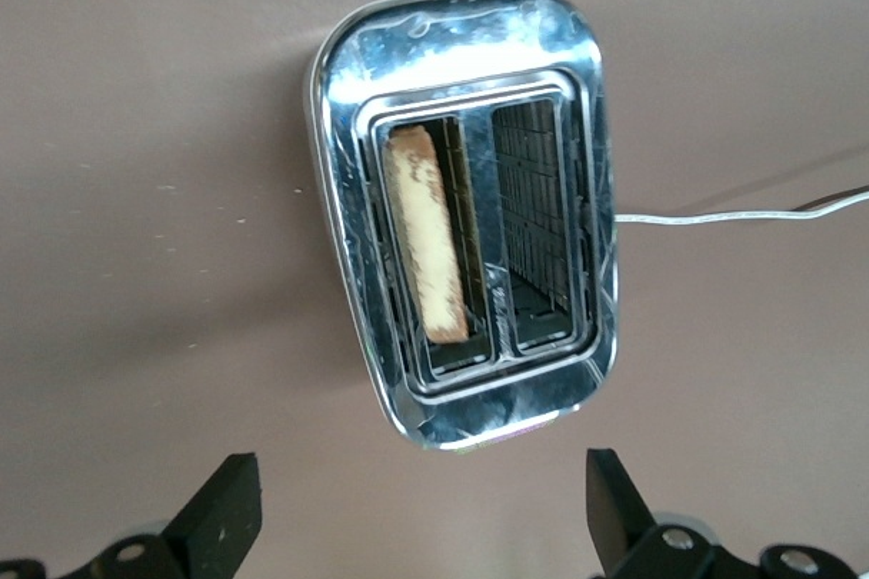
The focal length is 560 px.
Input: Is the bread at (410, 165) less than 30 cm from the gripper's fingertips? Answer yes or no.
Output: Yes
